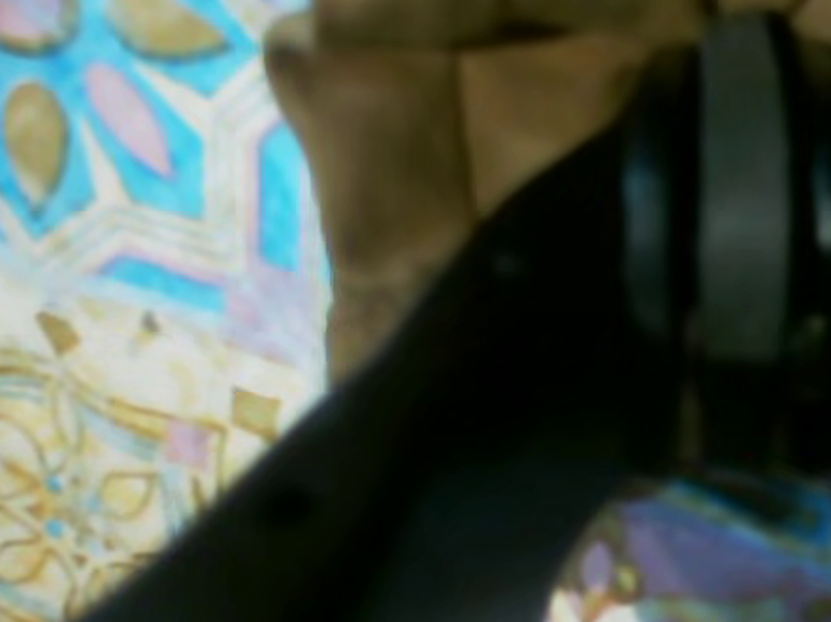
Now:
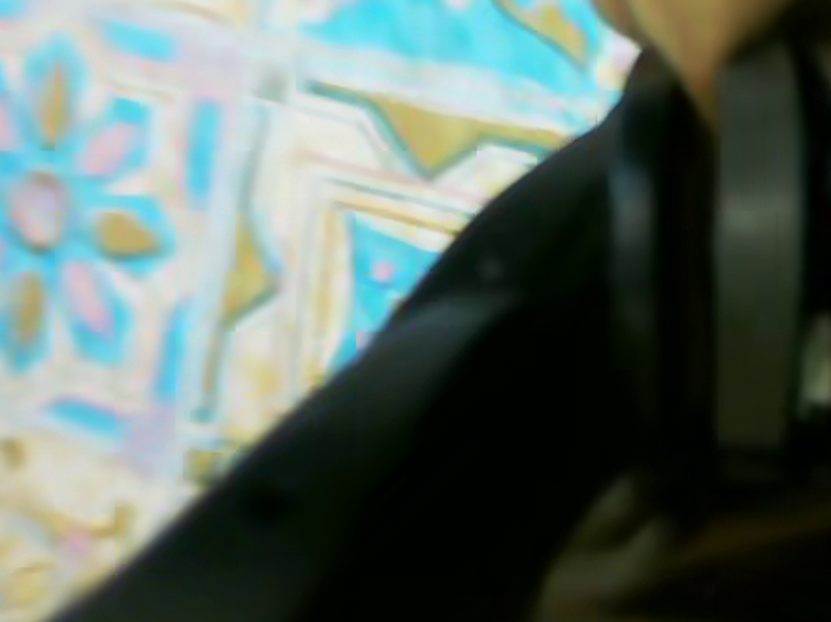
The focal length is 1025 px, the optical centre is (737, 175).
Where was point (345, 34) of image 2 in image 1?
out of view
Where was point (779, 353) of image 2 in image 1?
moved
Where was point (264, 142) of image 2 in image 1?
out of view
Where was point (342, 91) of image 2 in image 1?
out of view
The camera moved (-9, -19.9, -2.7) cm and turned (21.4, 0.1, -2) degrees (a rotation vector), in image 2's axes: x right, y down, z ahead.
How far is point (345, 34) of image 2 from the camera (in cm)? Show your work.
In image 1: out of view, so can't triangulate
Estimated depth ~ 19.6 cm
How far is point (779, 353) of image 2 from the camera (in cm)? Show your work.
In image 1: it moved, so can't triangulate
Estimated depth ~ 9.1 cm
